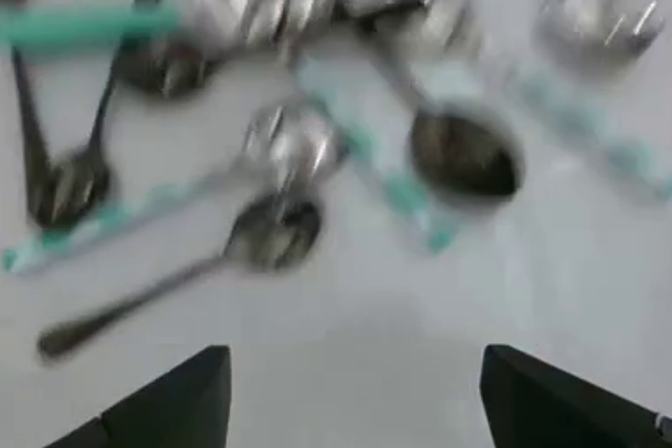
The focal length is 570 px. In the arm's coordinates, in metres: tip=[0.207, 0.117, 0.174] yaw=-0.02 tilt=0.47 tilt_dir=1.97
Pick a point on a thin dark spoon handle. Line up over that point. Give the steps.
Thin dark spoon handle: pixel (71, 333)
Going straight down, the gripper lands at: (392, 330)
Gap right in the picture: about -0.172 m
Gap up in the picture: about -0.004 m
Picture right, in the arm's axes = (cos(yaw), sin(yaw)) = (cos(-0.02), sin(-0.02)) = (1.000, -0.020)
Picture up, in the arm's axes = (-sin(yaw), cos(yaw)) = (0.020, 1.000)
Move = gap right * picture right + gap up * picture up = -0.172 * (1.000, -0.020) + (-0.004) * (0.020, 1.000) = (-0.172, -0.001) m
Goal = tip + move = (0.207, 0.117) + (-0.172, -0.001) = (0.035, 0.116) m
Distance to move = sqrt((-0.172)^2 + (-0.001)^2) = 0.172 m
Lined up to begin with (within 0.02 m)? 0.172 >= 0.02, so no
